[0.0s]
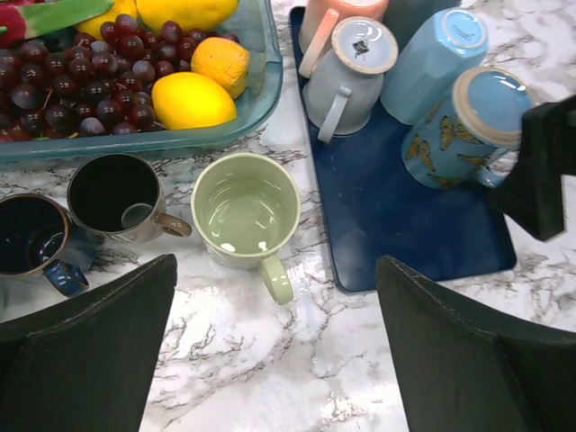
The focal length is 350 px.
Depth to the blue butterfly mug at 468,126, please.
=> 0.307m
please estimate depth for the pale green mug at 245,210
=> 0.369m
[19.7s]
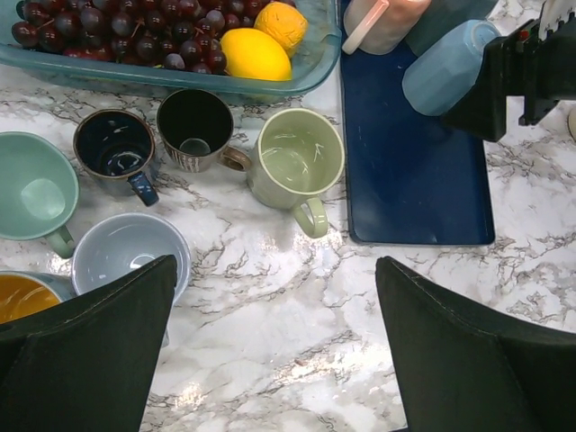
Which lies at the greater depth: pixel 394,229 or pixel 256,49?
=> pixel 394,229
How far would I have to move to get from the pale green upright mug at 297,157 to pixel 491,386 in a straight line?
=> 0.373m
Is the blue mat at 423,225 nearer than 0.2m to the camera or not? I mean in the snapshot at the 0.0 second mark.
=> no
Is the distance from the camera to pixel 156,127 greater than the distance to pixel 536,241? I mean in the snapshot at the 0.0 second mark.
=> no
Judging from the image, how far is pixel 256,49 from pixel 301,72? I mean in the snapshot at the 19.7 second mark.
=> 0.057m
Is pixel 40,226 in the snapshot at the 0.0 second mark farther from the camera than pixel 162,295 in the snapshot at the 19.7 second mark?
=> yes
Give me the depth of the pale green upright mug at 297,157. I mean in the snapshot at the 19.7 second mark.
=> 0.421m
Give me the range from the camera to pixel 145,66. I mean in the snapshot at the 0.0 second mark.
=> 0.342m
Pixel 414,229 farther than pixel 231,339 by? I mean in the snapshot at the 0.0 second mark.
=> 0.059m
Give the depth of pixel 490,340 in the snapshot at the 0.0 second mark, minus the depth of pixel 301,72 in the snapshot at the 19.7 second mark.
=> -0.336m
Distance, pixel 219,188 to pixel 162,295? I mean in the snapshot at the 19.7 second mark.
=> 0.275m
